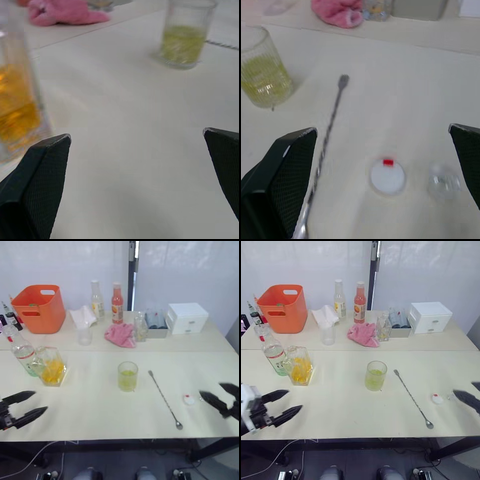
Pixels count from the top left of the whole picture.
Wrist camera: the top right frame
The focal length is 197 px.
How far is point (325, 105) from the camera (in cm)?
29.1
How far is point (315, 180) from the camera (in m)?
0.217
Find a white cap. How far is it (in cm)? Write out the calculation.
Pixel: (388, 177)
Endpoints: (369, 176), (405, 176)
Size in the image = 405 - 369 = 36 px
Real size ≈ 3.9 cm
Distance = focal length * real size / size in the image = 197 * 3.9 / 36 = 21.3 cm
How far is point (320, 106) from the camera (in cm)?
29.1
